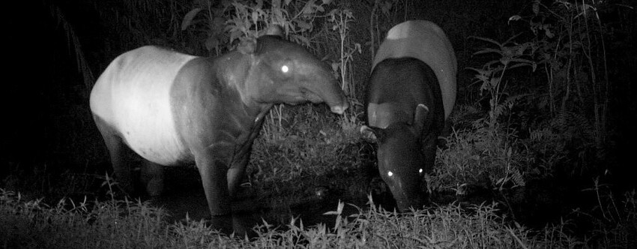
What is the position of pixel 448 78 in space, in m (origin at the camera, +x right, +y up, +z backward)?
(1.43, 0.51, -7.45)

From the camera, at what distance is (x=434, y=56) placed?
7.40 meters

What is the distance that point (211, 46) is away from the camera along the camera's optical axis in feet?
22.7

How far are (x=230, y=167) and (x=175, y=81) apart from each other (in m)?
0.93

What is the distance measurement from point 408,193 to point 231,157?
1.46 meters

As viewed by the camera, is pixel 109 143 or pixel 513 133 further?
pixel 513 133

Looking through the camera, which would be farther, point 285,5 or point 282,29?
point 285,5

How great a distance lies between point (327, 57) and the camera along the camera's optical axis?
6.61 meters

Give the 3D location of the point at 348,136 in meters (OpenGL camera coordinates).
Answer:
(0.34, -0.13, -7.82)

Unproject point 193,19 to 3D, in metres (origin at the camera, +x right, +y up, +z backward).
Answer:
(-1.46, 1.23, -7.89)

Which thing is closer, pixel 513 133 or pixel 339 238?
pixel 339 238

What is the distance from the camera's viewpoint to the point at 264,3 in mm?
8047

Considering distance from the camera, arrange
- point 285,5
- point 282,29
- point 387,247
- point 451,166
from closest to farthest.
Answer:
point 387,247 → point 282,29 → point 451,166 → point 285,5

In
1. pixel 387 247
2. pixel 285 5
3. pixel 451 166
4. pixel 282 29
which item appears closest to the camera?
pixel 387 247

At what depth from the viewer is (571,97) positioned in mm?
7699

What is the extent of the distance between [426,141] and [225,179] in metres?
2.14

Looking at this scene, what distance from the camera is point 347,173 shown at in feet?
23.9

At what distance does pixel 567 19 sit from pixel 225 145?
393cm

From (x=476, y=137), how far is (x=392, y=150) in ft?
6.32

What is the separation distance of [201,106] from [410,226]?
1879mm

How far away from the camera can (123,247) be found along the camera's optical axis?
4.34 metres

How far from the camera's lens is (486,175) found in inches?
261

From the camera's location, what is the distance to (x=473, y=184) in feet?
21.2
